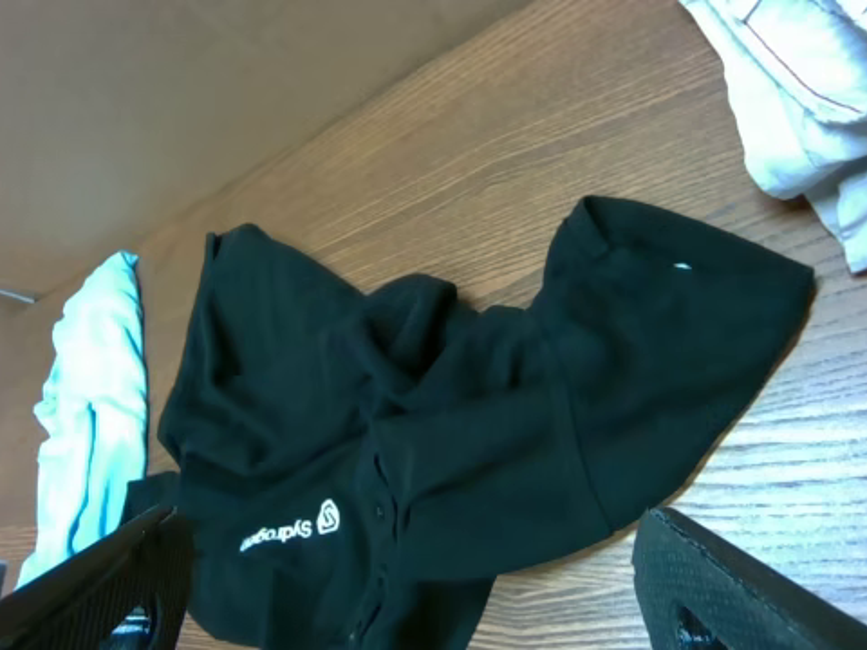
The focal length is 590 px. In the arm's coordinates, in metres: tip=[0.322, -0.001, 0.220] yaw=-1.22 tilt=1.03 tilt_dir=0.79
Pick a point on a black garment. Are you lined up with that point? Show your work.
Black garment: at (483, 434)
Going straight down, the gripper lands at: (704, 586)
Gap right in the image ≈ -0.082 m
Gap up in the image ≈ 0.072 m
Image right, in the arm's axes = (cos(yaw), sin(yaw)) = (cos(-1.22), sin(-1.22)) = (0.344, -0.939)
Image up, in the arm's axes = (-sin(yaw), cos(yaw)) = (0.939, 0.344)
Move = gap right × image right + gap up × image up = -0.082 × (0.344, -0.939) + 0.072 × (0.939, 0.344) = (0.039, 0.102) m
New position = tip + move = (0.322, -0.001) + (0.039, 0.102) = (0.361, 0.101) m
Distance to move = √(0.039² + 0.102²) = 0.109 m
Lined up (within 0.02 m)? 0.109 ≥ 0.02, so no
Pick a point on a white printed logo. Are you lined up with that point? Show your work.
White printed logo: at (282, 533)
Going straight down, the gripper lands at: (704, 586)
Gap right in the image ≈ -0.269 m
Gap up in the image ≈ 0.038 m
Image right, in the arm's axes = (cos(yaw), sin(yaw)) = (cos(-1.22), sin(-1.22)) = (0.344, -0.939)
Image up, in the arm's axes = (-sin(yaw), cos(yaw)) = (0.939, 0.344)
Move = gap right × image right + gap up × image up = -0.269 × (0.344, -0.939) + 0.038 × (0.939, 0.344) = (-0.057, 0.266) m
New position = tip + move = (0.322, -0.001) + (-0.057, 0.266) = (0.265, 0.265) m
Distance to move = √((-0.057)² + 0.266²) = 0.272 m
Lined up (within 0.02 m)? 0.272 ≥ 0.02, so no
